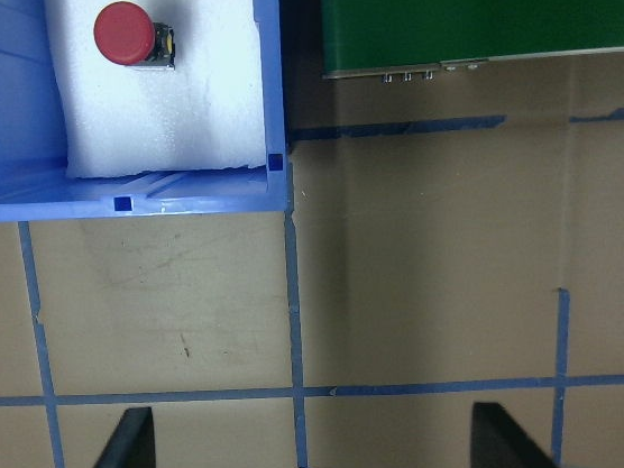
If I nudge the gripper to the left, will it move away from the blue bin at x=11, y=144? Return a boolean.
Answer:
false
Is the red cap at x=124, y=31 to be moved right or left in the image to line up with the gripper, which stays still?
Answer:
right
Determine whether a 0.3 meters forward translation of the gripper moves the fingertips beyond the point level with the red cap at x=124, y=31. Return a boolean.
Answer:
true
As seen in the frame, should the blue bin at x=11, y=144 be carried up or down to reach the red cap at x=124, y=31?
Answer:
up
